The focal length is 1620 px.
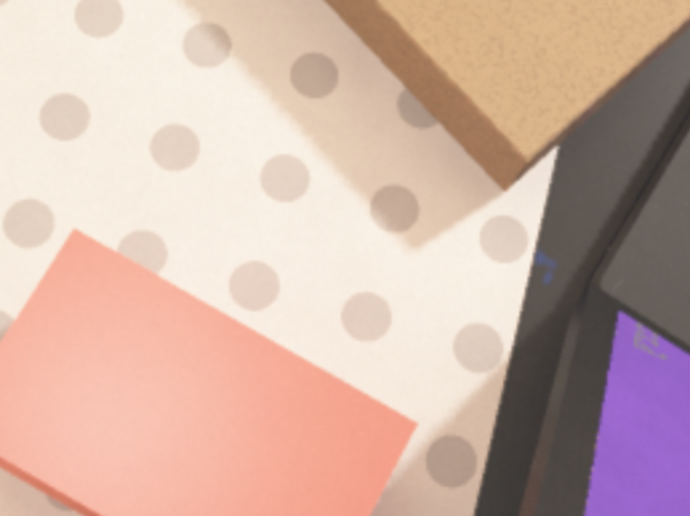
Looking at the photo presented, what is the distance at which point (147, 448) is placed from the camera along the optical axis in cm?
35.3

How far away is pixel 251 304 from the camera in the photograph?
42.1 centimetres

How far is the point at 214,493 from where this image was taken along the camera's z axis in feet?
1.157

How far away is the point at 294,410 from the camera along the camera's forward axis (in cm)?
35.8

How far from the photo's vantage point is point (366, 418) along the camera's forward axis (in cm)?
35.9
